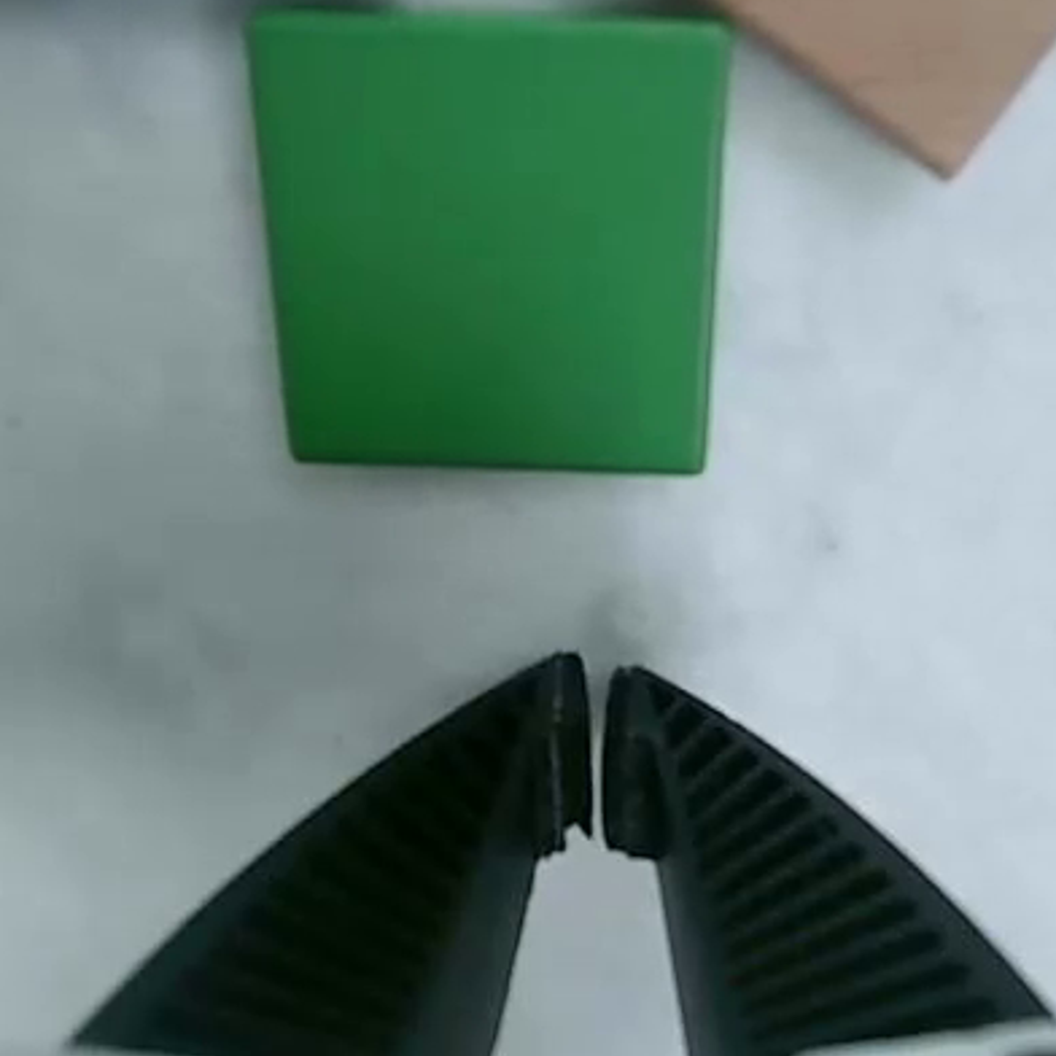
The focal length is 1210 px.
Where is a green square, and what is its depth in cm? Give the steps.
Pixel: (491, 189)
Endpoints: (477, 463), (490, 16)
Size in the image = √((490 - 477)² + (463 - 16)²) = 447 px
True size ≈ 3.5 cm
Depth = focal length × true size / size in the image = 1210 × 3.5 / 447 = 9.5 cm
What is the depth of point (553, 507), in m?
0.113
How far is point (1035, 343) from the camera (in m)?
0.105
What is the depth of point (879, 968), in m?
0.088
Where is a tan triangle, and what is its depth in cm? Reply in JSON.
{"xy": [922, 14], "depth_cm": 8.9}
